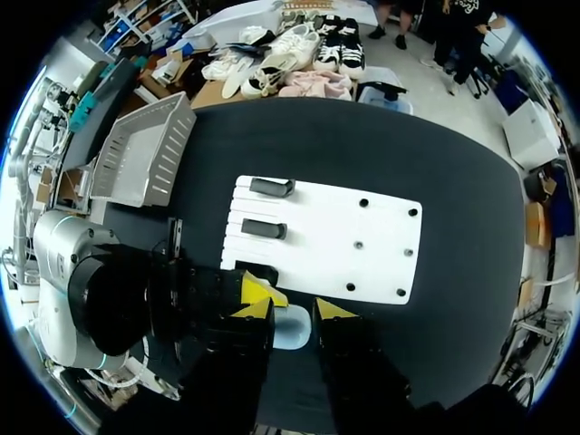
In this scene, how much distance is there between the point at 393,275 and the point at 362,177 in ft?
0.510

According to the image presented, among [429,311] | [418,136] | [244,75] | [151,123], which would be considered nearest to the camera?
[429,311]

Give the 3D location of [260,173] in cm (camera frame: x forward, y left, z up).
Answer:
(30.0, 5.5, 8.8)

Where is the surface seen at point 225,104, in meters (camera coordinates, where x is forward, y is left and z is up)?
(0.334, 0.150, 0.267)

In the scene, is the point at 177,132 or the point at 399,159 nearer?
the point at 399,159

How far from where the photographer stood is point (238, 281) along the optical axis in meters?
0.126

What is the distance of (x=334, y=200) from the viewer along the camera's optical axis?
271 millimetres

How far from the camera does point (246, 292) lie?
127 millimetres

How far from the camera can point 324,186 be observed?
276mm

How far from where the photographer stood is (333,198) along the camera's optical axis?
272mm

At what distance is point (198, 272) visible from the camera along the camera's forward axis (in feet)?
0.419

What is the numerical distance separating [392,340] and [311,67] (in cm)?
90.2

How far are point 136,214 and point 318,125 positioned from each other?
44.6cm

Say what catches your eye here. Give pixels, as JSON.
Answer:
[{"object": "case", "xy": [290, 331]}]

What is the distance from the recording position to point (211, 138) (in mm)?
327

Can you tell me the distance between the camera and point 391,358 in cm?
23.8

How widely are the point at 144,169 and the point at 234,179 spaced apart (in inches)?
11.14

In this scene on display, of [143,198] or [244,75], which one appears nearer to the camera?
[143,198]
